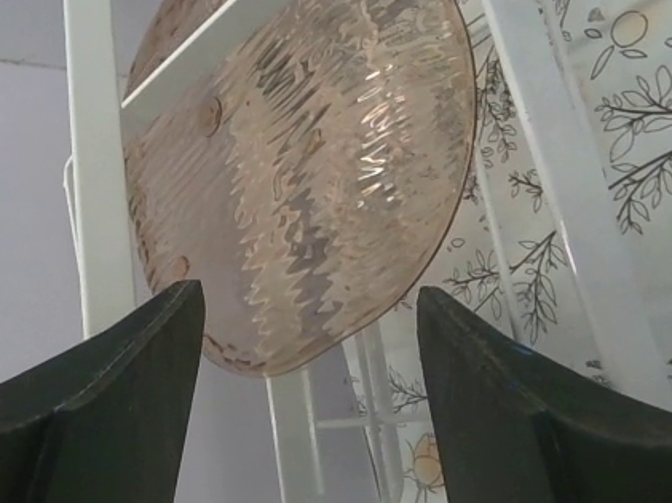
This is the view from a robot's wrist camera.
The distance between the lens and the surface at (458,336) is 11.0 cm.
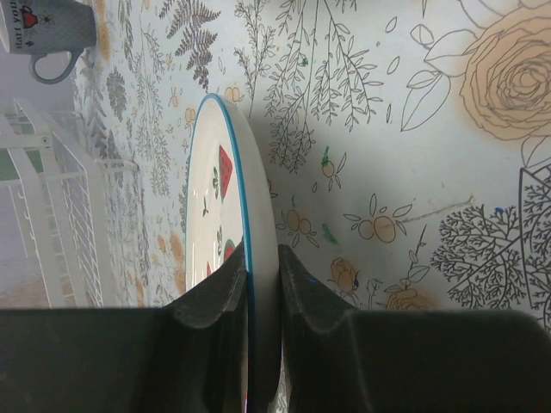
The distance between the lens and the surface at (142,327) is 3.3 cm.
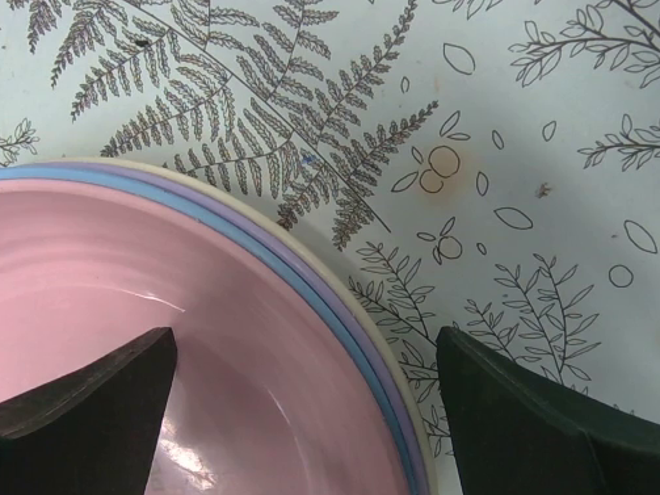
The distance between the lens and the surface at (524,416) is 9.0 cm.
